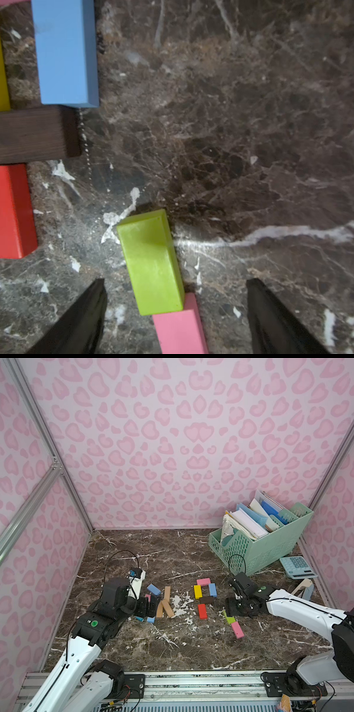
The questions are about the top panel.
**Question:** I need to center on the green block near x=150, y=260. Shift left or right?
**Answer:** Left, judging by the image.

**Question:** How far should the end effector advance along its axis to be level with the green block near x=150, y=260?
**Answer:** Around 27 millimetres to go.

